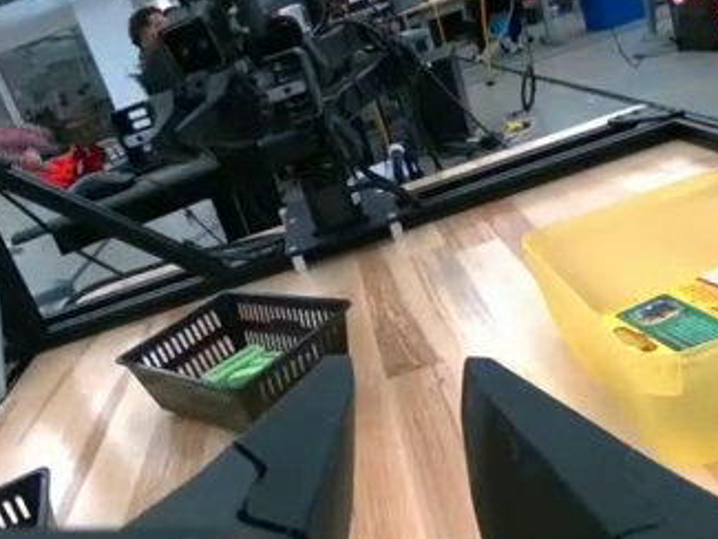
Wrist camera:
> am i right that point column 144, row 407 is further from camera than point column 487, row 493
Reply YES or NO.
YES.
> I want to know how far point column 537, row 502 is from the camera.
~7.4cm.
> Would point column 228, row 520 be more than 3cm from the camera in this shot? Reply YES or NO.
YES.
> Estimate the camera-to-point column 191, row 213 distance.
~123.8cm.
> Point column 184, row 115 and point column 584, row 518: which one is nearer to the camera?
Point column 584, row 518.
